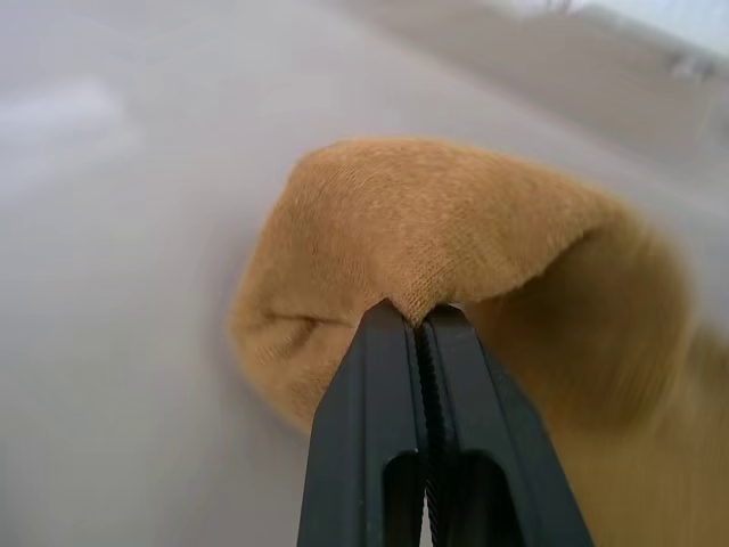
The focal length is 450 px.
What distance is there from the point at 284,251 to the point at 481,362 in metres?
0.063

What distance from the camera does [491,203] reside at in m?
0.088

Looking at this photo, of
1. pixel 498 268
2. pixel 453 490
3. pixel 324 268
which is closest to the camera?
pixel 453 490

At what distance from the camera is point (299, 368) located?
0.380 feet

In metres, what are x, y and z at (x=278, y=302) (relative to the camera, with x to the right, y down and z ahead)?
(-0.023, 0.007, 0.122)

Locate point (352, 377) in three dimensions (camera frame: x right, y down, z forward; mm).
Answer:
(-2, 16, 70)

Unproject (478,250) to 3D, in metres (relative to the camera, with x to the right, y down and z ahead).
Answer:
(0.022, -0.005, 0.085)

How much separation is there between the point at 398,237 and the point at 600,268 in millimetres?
45

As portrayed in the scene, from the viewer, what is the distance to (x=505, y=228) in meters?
0.088

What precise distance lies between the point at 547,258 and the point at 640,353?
3.2cm

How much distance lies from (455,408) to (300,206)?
6.4 cm

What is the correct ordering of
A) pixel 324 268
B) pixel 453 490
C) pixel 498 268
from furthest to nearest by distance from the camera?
pixel 324 268 → pixel 498 268 → pixel 453 490

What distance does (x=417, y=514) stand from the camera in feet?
0.205

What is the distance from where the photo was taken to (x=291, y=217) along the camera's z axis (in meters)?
0.112

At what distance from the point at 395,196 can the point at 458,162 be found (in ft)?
0.048

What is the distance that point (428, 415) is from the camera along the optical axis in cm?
7.1

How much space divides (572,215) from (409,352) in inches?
1.78

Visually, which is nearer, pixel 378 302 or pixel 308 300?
pixel 378 302

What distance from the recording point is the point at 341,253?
10.4 cm

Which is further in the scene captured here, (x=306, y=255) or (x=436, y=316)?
(x=306, y=255)

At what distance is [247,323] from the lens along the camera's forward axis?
0.127 metres

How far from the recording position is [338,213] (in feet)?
0.335

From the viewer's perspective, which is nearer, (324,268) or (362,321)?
(362,321)
